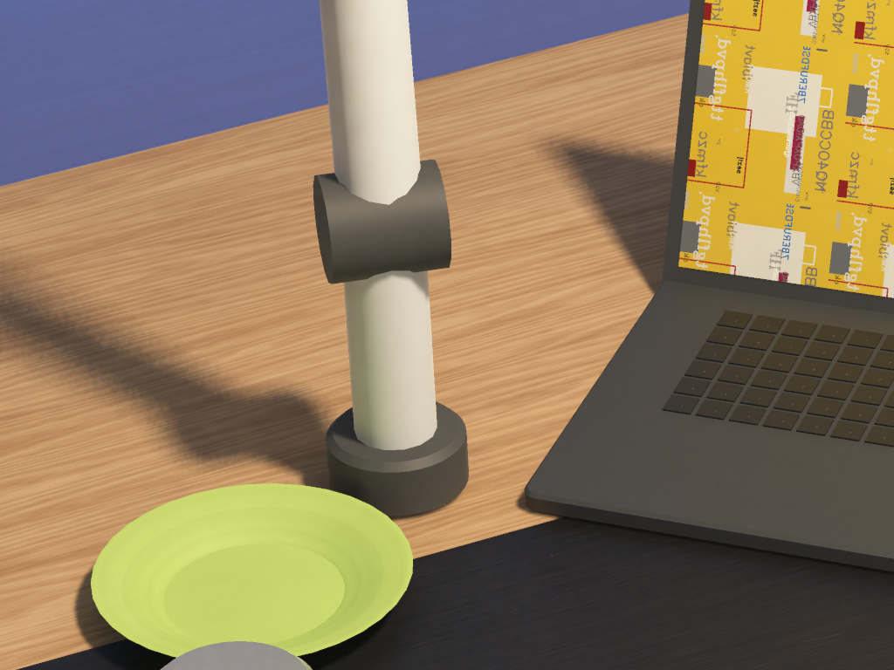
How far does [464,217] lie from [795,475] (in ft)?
1.202

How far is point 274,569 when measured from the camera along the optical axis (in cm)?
215.5

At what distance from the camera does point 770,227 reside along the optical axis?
2351 mm

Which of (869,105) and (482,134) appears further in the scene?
(482,134)

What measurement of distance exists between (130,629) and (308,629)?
0.090 metres

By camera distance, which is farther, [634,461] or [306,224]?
[306,224]

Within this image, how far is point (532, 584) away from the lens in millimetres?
2139

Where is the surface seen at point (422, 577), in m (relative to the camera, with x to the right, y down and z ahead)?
(-0.012, 0.126, 2.148)

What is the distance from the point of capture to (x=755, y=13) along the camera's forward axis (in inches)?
92.02

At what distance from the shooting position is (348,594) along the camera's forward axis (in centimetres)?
212.9

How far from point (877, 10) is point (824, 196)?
110 millimetres

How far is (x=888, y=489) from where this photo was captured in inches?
85.68

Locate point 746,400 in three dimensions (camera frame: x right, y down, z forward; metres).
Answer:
(0.163, 0.036, 2.258)

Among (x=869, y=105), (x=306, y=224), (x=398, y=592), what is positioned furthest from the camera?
(x=306, y=224)

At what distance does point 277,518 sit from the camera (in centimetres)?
218.4

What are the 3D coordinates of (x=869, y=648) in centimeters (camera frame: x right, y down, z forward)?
(21.1, 15.7, 207.4)

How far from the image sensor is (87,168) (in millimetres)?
2559

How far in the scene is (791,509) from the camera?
7.101 ft

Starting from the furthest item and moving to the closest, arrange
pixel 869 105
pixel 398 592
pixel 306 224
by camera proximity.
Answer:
pixel 306 224 → pixel 869 105 → pixel 398 592

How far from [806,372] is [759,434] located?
0.067m

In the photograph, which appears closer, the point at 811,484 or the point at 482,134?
the point at 811,484

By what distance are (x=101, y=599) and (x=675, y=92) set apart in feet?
2.144

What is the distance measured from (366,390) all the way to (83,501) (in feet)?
0.565
